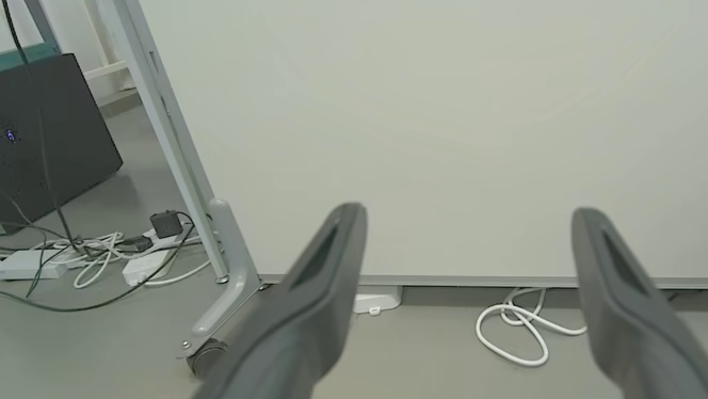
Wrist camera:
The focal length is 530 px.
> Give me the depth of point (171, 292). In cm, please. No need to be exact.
Approx. 126 cm.
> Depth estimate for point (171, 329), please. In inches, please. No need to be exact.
Approx. 44 in.
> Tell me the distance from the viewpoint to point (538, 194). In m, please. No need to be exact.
Approx. 0.73 m.
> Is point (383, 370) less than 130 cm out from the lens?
Yes.
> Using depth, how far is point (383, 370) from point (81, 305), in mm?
Approx. 807 mm.
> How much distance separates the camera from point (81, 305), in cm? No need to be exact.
Approx. 132 cm.
